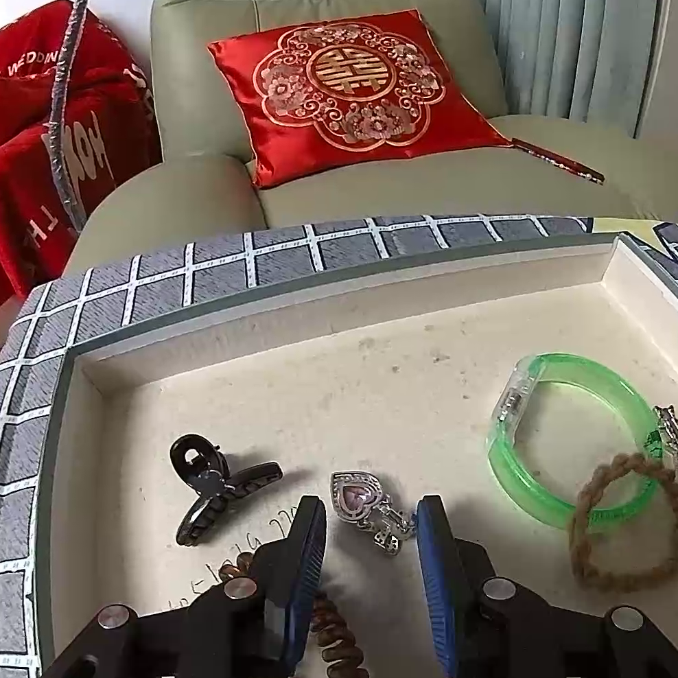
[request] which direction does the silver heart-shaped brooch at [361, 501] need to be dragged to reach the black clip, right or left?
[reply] Left.
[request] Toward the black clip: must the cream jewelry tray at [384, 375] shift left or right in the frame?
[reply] Left.
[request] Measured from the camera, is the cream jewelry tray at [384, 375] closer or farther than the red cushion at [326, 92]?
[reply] Closer.
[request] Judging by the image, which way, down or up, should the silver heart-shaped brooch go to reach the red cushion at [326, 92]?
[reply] Up.
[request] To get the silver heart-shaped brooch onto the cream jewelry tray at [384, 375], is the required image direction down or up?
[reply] Up.
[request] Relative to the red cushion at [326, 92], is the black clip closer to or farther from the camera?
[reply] Closer.
